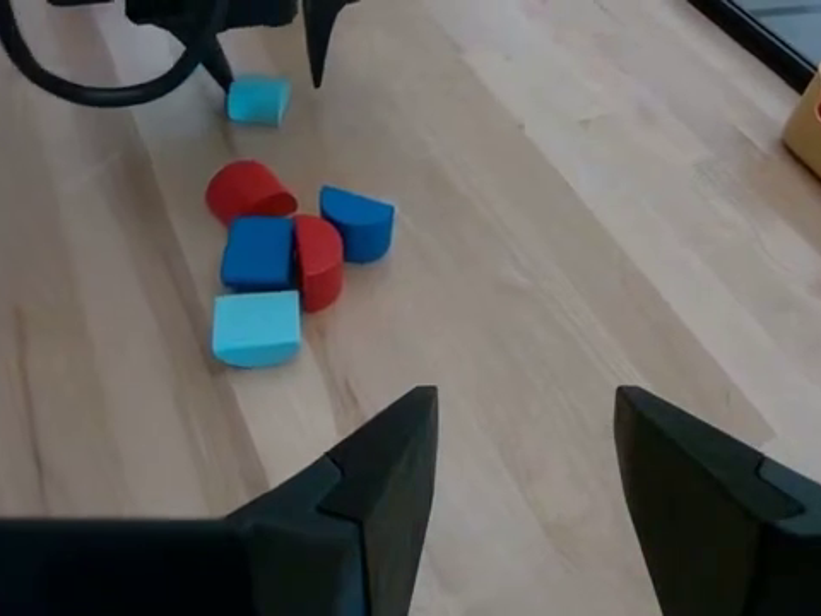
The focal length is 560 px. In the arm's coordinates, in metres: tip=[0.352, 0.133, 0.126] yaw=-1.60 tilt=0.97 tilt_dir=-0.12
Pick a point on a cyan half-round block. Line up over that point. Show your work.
Cyan half-round block: pixel (259, 94)
Spot straight below the gripper: (452, 553)
Gap right in the picture ≈ -0.126 m
Gap up in the picture ≈ 0.252 m
Picture right, in the arm's axes = (cos(yaw), sin(yaw)) = (cos(-1.60), sin(-1.60)) = (-0.029, -1.000)
Picture up, in the arm's axes = (-sin(yaw), cos(yaw)) = (1.000, -0.029)
Move = gap right × picture right + gap up × picture up = -0.126 × (-0.029, -1.000) + 0.252 × (1.000, -0.029) = (0.256, 0.119) m
Target = tip + move = (0.352, 0.133) + (0.256, 0.119) = (0.608, 0.252) m
Distance to move = √(0.256² + 0.119²) = 0.282 m
Already lined up (within 0.02 m)? 0.282 ≥ 0.02, so no
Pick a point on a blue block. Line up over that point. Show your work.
Blue block: pixel (361, 216)
Spot straight below the gripper: (452, 553)
Gap right in the picture ≈ -0.052 m
Gap up in the picture ≈ 0.149 m
Picture right, in the arm's axes = (cos(yaw), sin(yaw)) = (cos(-1.60), sin(-1.60)) = (-0.029, -1.000)
Picture up, in the arm's axes = (-sin(yaw), cos(yaw)) = (1.000, -0.029)
Move = gap right × picture right + gap up × picture up = -0.052 × (-0.029, -1.000) + 0.149 × (1.000, -0.029) = (0.151, 0.048) m
Target = tip + move = (0.352, 0.133) + (0.151, 0.048) = (0.503, 0.181) m
Distance to move = √(0.151² + 0.048²) = 0.158 m
Already lined up (within 0.02 m)? 0.158 ≥ 0.02, so no
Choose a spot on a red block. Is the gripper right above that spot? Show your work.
Red block: pixel (248, 194)
Spot straight below the gripper: (452, 553)
Gap right in the picture ≈ -0.111 m
Gap up in the picture ≈ 0.163 m
Picture right, in the arm's axes = (cos(yaw), sin(yaw)) = (cos(-1.60), sin(-1.60)) = (-0.029, -1.000)
Picture up, in the arm's axes = (-sin(yaw), cos(yaw)) = (1.000, -0.029)
Move = gap right × picture right + gap up × picture up = -0.111 × (-0.029, -1.000) + 0.163 × (1.000, -0.029) = (0.166, 0.106) m
Target = tip + move = (0.352, 0.133) + (0.166, 0.106) = (0.518, 0.239) m
Distance to move = √(0.166² + 0.106²) = 0.197 m
Lined up (within 0.02 m)? 0.197 ≥ 0.02, so no
